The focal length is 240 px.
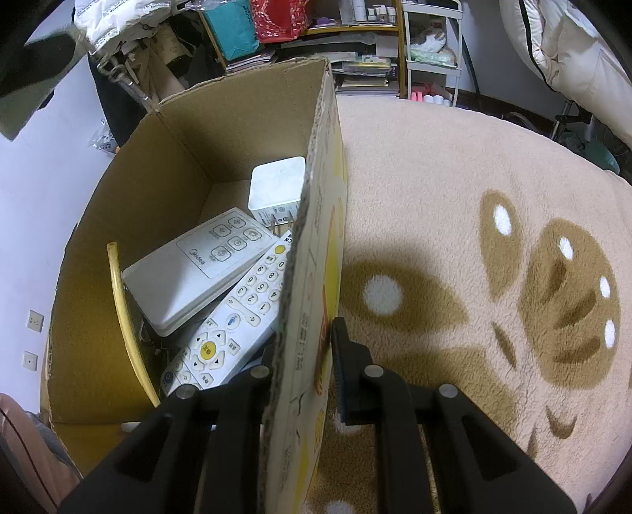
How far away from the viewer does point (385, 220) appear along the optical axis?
179 mm

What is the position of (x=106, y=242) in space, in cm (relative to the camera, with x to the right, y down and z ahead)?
(-13.9, -1.3, 11.6)

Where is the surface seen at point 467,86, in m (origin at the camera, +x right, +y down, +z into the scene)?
(0.726, -0.839, 0.769)

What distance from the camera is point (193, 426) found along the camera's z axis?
5.4cm

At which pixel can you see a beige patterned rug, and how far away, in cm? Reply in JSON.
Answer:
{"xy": [473, 237], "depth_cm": 15.9}

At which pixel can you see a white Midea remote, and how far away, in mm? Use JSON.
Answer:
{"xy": [197, 269], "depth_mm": 138}

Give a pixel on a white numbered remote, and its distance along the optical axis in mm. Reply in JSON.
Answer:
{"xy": [237, 316], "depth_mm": 135}

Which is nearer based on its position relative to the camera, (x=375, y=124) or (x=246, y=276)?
(x=246, y=276)

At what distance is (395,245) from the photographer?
0.169 m

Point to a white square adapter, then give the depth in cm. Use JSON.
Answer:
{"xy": [276, 189], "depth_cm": 17.3}

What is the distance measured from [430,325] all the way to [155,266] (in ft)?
0.591

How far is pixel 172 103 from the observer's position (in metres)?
0.134

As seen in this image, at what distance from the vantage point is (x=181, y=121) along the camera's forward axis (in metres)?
0.150

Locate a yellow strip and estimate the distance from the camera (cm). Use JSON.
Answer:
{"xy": [122, 316], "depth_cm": 8.5}

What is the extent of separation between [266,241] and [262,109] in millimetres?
96

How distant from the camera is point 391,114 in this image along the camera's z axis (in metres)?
0.243

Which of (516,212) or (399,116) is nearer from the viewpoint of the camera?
(516,212)

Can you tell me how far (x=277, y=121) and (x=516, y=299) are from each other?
21.9cm

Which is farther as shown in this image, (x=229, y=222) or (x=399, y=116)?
(x=399, y=116)

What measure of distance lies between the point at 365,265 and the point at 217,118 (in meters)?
0.157

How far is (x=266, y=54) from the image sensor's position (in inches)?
25.63

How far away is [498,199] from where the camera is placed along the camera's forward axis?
16.7 centimetres
